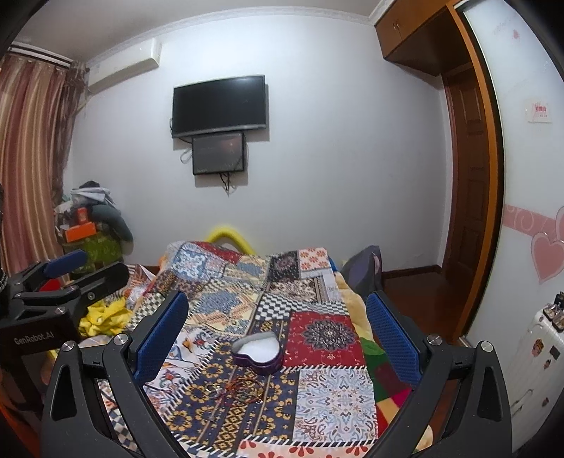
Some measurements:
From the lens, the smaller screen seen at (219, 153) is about 1.457 metres away.
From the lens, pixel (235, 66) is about 1.339 metres away.
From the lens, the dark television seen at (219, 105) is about 1.365 metres away.
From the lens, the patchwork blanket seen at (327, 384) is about 0.284 metres away.
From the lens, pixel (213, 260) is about 0.860 metres away.
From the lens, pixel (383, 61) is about 1.299 metres away.
